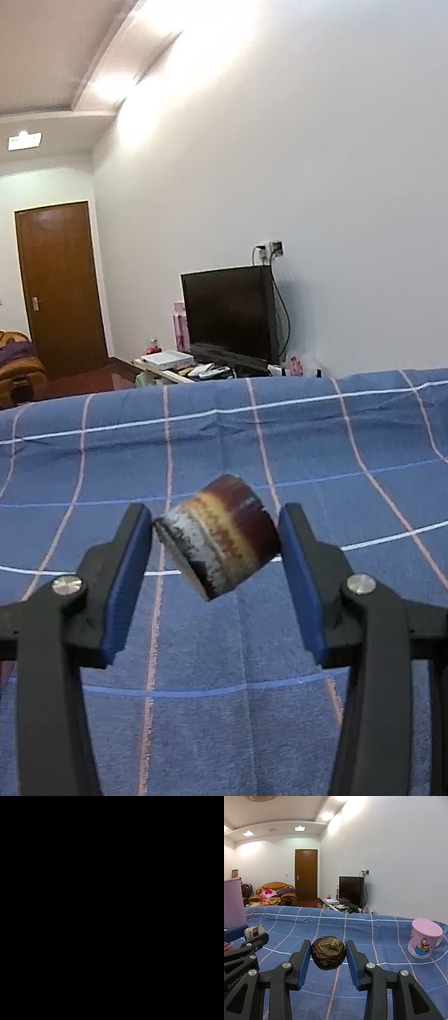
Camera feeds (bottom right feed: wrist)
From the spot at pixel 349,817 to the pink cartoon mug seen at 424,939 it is 2.46m.
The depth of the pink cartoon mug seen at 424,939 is 0.22m.
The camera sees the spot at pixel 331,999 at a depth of 0.15m.
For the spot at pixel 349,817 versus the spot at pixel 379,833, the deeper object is the spot at pixel 349,817.
